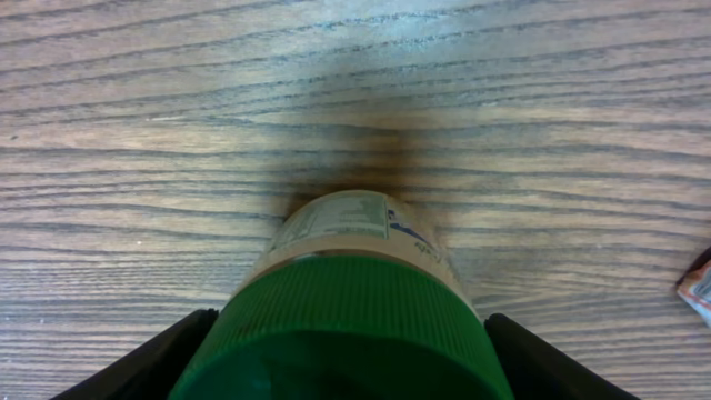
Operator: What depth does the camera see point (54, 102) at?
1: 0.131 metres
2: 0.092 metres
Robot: 1
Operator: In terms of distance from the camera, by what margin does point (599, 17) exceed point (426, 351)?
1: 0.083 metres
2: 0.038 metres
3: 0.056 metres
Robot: 3
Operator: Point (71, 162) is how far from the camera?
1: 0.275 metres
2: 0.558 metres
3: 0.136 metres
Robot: 3
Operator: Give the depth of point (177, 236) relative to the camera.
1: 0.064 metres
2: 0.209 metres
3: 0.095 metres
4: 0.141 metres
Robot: 4
